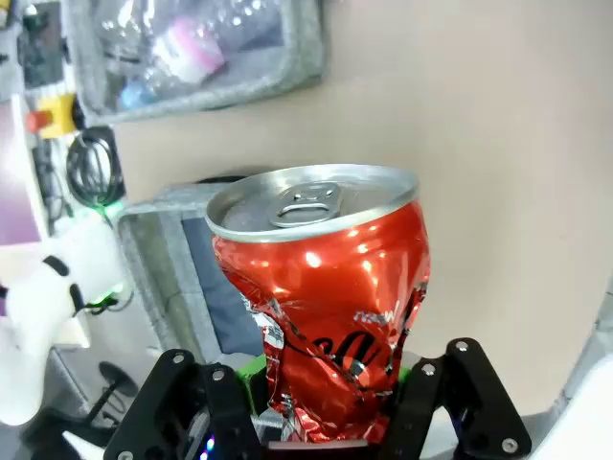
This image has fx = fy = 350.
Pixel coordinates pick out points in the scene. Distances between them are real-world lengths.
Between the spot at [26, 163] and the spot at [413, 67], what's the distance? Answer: 0.711m
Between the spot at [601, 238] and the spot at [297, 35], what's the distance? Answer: 0.367m
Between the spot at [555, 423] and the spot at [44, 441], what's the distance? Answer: 2.301m
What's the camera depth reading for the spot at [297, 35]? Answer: 0.200m
